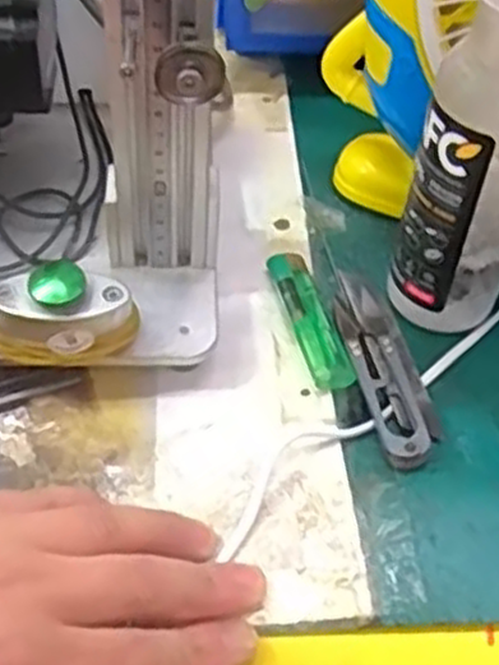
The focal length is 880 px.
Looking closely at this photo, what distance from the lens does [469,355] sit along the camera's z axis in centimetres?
41.8

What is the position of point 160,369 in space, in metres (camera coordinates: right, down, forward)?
(-0.040, 0.016, 0.397)

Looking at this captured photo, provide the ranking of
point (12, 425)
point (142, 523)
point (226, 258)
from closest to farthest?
point (142, 523)
point (12, 425)
point (226, 258)

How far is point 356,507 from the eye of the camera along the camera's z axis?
0.350 metres

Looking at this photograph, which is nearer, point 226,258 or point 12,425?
point 12,425

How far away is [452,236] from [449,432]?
0.275ft

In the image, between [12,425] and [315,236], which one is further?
[315,236]

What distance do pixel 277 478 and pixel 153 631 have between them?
8.6 centimetres

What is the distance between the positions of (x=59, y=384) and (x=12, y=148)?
0.147 metres

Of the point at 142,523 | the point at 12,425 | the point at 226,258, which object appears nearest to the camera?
the point at 142,523

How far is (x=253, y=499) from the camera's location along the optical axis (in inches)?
13.86

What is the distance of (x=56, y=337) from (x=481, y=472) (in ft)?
0.603

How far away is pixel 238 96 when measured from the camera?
0.524m

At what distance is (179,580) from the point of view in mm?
306

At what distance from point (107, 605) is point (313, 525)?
9.0 centimetres

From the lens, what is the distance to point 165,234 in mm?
395

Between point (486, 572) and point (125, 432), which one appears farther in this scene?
point (125, 432)

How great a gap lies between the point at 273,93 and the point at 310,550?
0.977 ft

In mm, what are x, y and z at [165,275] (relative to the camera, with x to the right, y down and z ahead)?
(-39, -27, 409)

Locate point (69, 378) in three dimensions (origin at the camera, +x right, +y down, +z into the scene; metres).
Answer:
(-0.079, 0.020, 0.389)

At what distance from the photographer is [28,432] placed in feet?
1.233

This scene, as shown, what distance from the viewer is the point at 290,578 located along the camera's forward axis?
0.331 metres

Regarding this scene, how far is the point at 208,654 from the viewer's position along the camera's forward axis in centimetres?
30.1
